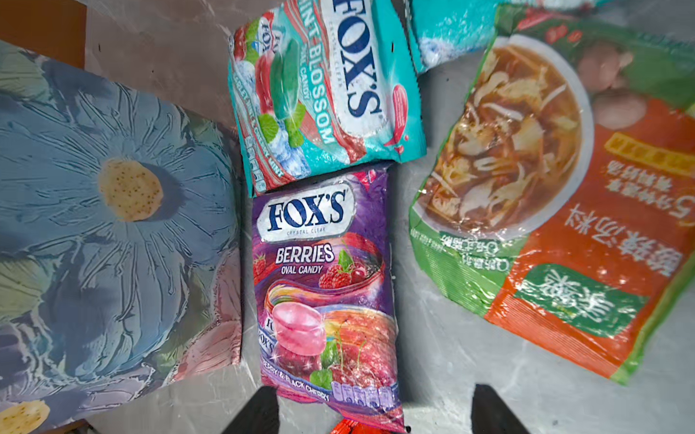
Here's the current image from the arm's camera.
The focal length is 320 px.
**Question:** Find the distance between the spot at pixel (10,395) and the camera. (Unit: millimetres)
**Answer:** Approx. 167mm.

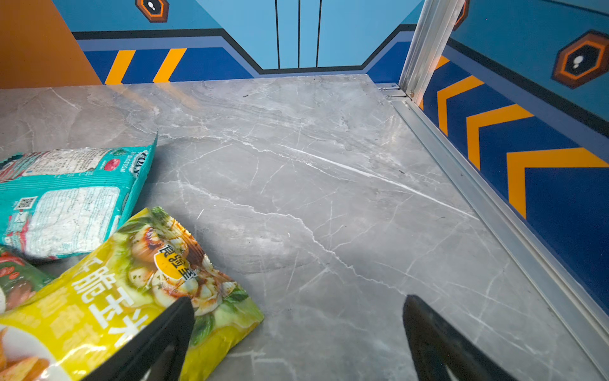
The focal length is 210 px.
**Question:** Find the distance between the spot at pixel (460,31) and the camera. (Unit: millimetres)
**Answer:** Approx. 337mm.

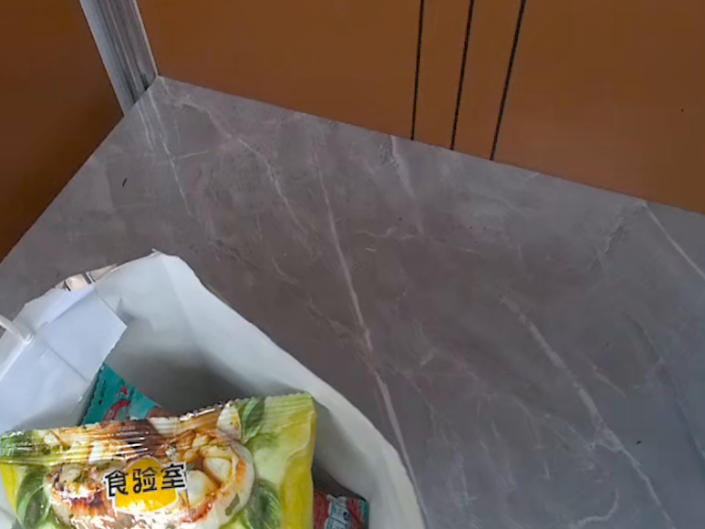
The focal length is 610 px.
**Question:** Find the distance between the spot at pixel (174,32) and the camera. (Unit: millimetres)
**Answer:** Approx. 691mm.

